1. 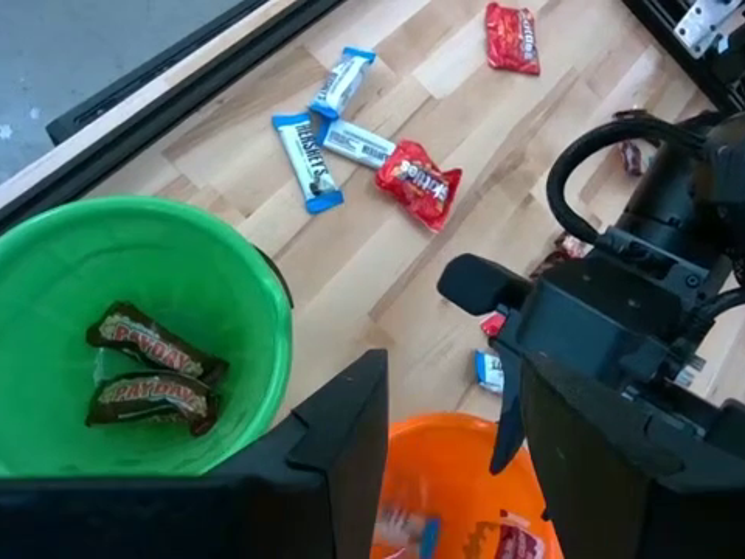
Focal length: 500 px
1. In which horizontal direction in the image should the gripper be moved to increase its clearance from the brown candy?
right
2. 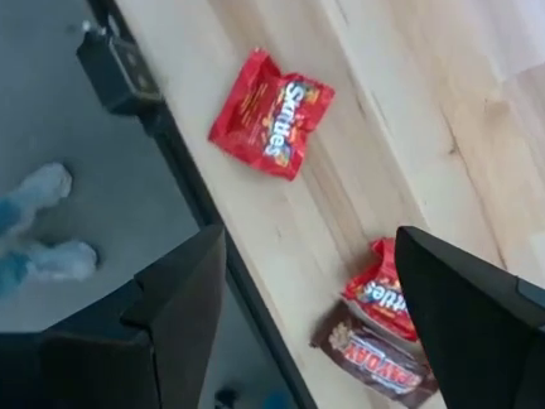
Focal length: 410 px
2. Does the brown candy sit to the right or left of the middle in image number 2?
right
